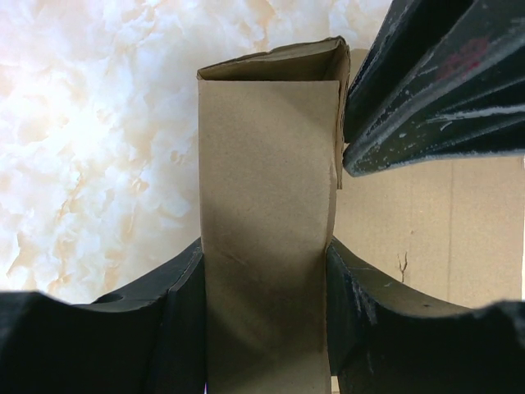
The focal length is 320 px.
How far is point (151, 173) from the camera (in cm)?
20.1
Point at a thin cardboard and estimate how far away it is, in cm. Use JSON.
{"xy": [271, 107], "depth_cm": 10.9}
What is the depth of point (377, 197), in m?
0.206
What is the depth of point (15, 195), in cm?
19.8
